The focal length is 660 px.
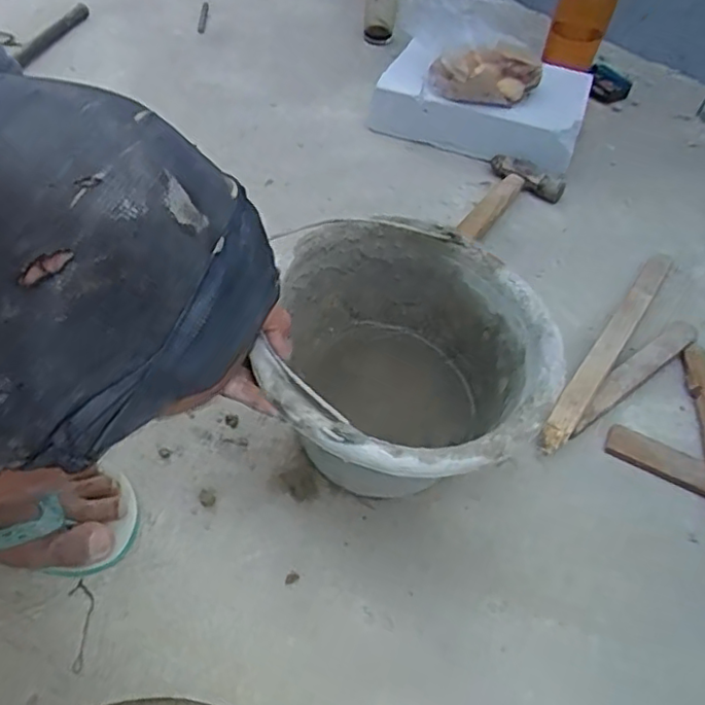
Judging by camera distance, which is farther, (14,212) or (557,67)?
(557,67)

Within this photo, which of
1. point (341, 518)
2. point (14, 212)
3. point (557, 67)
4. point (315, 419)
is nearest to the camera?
point (14, 212)

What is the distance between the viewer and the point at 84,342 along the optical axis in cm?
21.3

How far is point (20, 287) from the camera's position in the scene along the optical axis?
20.4 centimetres

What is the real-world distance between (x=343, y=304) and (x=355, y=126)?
488 mm

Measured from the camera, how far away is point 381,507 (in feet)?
2.025

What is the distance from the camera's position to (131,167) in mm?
216

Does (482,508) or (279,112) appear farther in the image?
(279,112)

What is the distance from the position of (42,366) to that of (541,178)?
846 mm

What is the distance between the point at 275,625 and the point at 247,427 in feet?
0.627

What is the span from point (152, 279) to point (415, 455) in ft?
0.968

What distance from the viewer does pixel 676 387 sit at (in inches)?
29.27

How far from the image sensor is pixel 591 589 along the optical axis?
0.581 metres

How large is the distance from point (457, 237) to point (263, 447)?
0.275 meters

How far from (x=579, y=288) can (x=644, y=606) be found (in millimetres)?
387

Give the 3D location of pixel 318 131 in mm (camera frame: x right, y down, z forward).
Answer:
(-53, -346, 1021)

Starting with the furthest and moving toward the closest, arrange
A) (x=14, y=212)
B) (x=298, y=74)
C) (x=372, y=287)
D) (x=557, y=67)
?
(x=298, y=74), (x=557, y=67), (x=372, y=287), (x=14, y=212)

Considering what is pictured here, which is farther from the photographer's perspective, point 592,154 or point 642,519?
point 592,154

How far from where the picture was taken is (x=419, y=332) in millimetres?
671

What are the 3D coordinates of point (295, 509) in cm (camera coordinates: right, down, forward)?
(-5.2, 14.4, 61.0)

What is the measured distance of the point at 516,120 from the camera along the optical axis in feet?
3.124

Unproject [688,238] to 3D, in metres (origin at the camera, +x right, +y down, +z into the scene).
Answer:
(0.451, -0.154, 0.897)

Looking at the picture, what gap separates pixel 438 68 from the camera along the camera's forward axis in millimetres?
958
